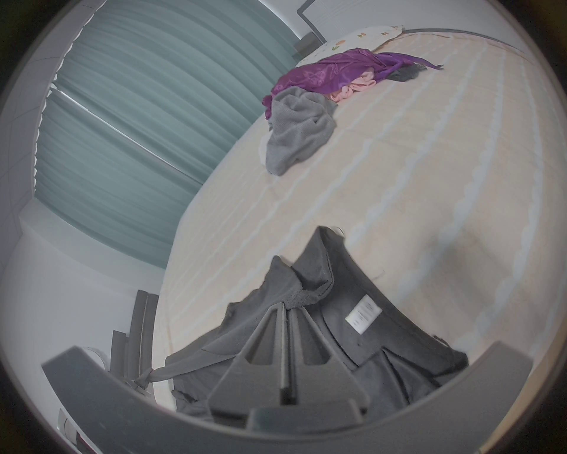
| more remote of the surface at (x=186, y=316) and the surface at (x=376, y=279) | The surface at (x=186, y=316). |
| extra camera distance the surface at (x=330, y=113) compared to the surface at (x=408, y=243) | 190 mm. |
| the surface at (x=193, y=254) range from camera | 519 mm. |
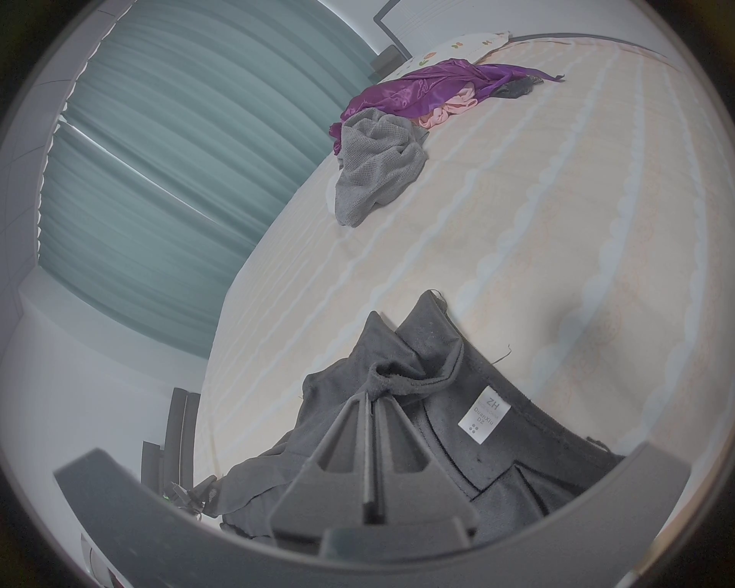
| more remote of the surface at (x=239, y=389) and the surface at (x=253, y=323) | The surface at (x=253, y=323). |
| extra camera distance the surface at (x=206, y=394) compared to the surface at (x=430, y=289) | 453 mm. |
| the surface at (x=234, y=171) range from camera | 1085 mm. |
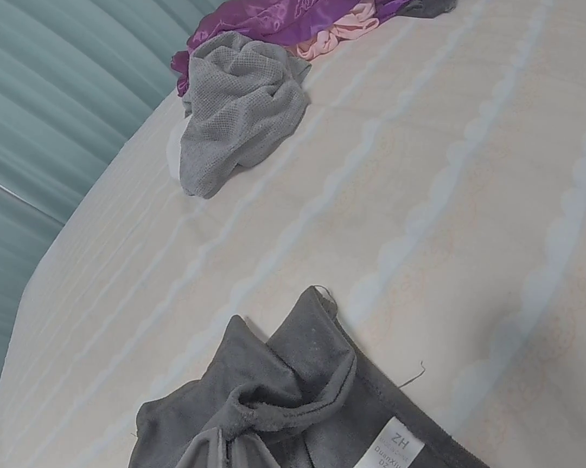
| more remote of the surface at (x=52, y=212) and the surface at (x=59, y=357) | The surface at (x=52, y=212). |
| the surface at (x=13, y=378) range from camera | 431 mm. |
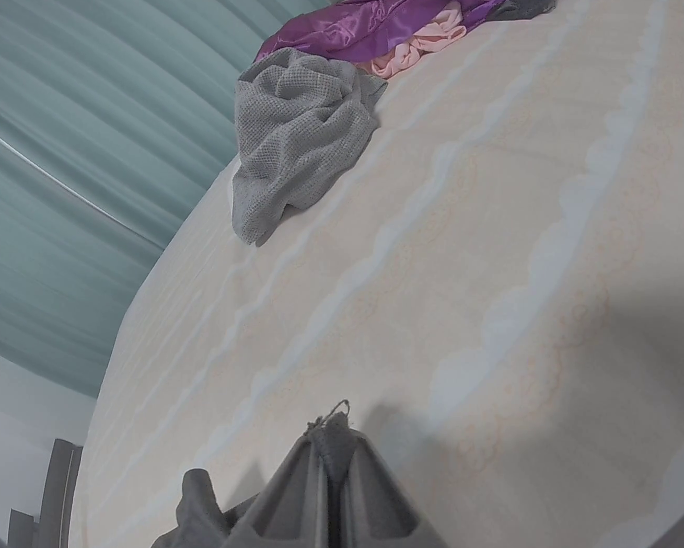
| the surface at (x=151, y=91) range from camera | 999 mm. |
